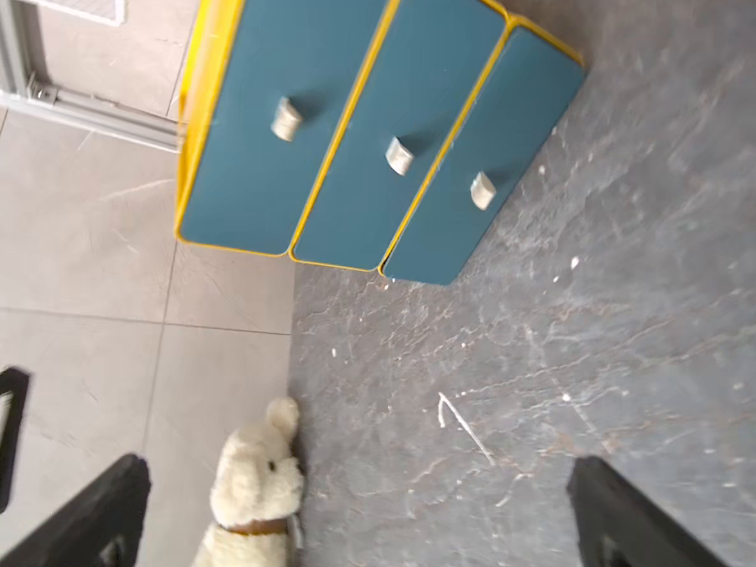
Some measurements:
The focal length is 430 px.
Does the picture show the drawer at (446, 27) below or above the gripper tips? above
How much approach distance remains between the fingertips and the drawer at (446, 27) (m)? 0.195
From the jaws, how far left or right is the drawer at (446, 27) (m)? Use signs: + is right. +0.042
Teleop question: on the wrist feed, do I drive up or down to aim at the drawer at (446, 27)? up
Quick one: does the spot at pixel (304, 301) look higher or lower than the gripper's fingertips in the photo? higher
